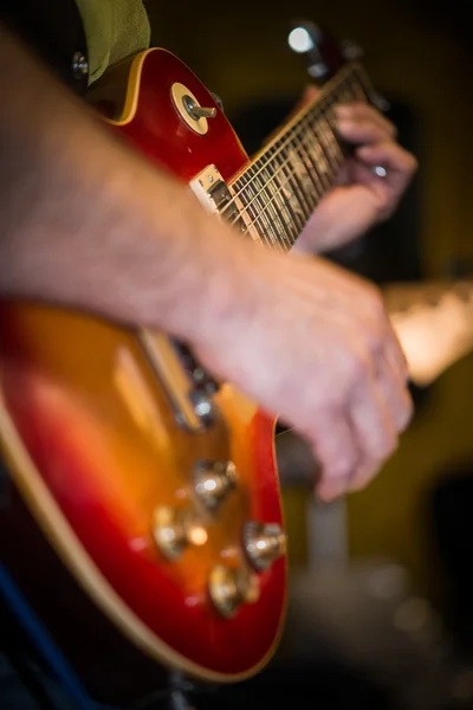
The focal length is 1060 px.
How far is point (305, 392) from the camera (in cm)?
65.1
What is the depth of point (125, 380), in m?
0.662
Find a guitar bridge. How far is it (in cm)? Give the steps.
Pixel: (181, 380)
Endpoints: (144, 329), (208, 425)
Size in pixels = sqrt((208 - 144)^2 + (425 - 329)^2) = 115 px
Actual size: about 7.5 cm
Distance from the camera = focal length * actual size / size in pixels = 1060 * 7.5 / 115 = 69.1 cm
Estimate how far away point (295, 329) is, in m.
0.652
